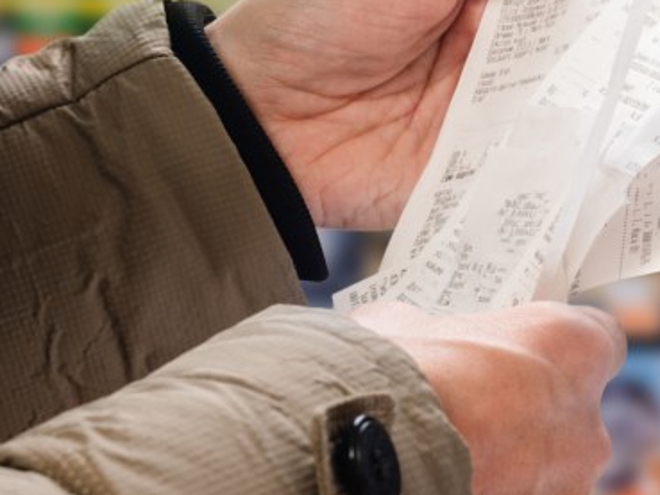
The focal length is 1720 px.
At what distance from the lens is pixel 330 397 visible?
68 cm

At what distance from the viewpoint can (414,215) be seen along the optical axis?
1.04m

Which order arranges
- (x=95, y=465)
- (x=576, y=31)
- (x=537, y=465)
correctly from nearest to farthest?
(x=95, y=465) → (x=537, y=465) → (x=576, y=31)

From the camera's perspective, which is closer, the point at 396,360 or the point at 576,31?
the point at 396,360

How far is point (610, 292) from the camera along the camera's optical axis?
275 cm

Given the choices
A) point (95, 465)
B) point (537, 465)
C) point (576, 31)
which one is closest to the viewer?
point (95, 465)

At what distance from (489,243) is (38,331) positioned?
27 centimetres

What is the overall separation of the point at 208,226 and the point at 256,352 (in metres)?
0.35

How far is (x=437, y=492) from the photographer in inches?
27.2

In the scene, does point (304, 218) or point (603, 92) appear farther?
point (304, 218)

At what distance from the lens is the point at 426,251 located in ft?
3.25

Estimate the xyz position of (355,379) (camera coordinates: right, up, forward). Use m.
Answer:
(0.01, -0.05, 0.69)

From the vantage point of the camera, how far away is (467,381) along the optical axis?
0.74 metres

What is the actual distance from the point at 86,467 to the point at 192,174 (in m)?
0.42

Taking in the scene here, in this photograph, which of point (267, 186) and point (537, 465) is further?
point (267, 186)

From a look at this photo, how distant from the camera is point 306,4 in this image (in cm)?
113

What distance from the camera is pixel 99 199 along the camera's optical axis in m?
1.04

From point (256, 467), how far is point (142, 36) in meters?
0.48

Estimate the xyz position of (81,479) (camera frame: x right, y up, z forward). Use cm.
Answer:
(-9, -9, 65)

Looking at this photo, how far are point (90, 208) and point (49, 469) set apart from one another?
1.29 ft

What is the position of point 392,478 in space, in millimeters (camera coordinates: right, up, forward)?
(25, -90, 672)

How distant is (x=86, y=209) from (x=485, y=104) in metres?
0.24

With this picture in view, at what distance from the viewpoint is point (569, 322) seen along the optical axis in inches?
32.0
